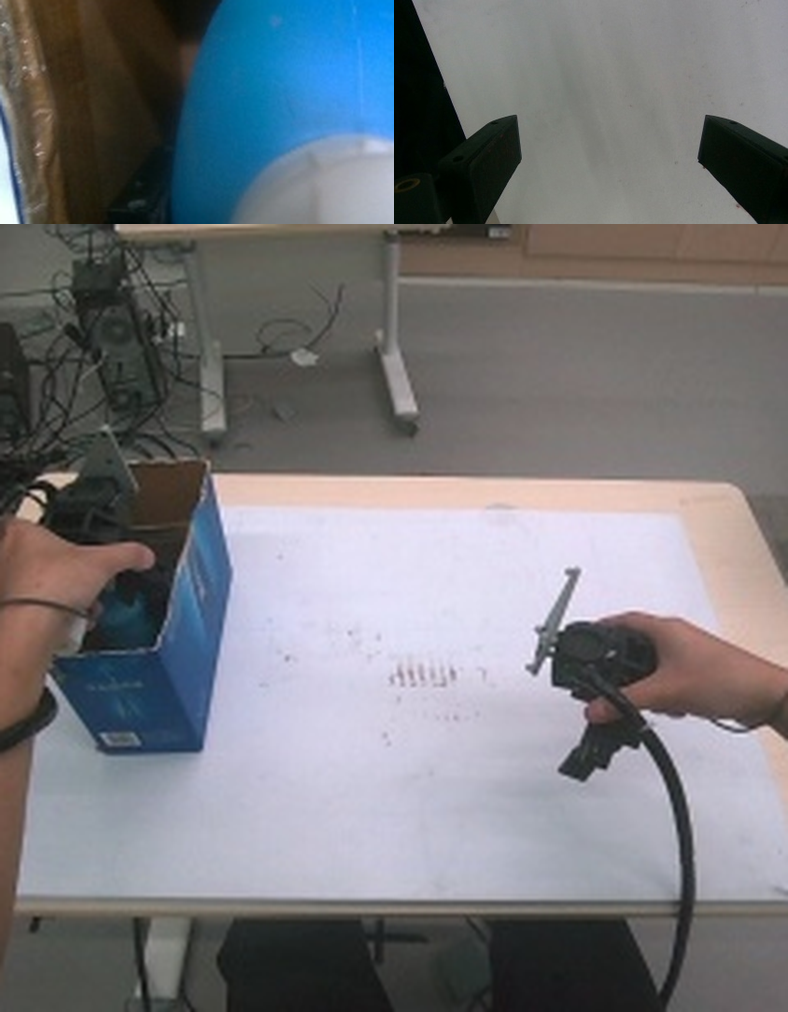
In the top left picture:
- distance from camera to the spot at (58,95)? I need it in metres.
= 0.079
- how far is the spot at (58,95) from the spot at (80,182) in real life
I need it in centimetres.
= 1.7
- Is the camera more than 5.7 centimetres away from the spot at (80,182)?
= Yes.
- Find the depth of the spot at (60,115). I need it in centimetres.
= 7.9
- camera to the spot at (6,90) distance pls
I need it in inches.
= 2.8
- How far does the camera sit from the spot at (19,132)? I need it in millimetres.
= 71
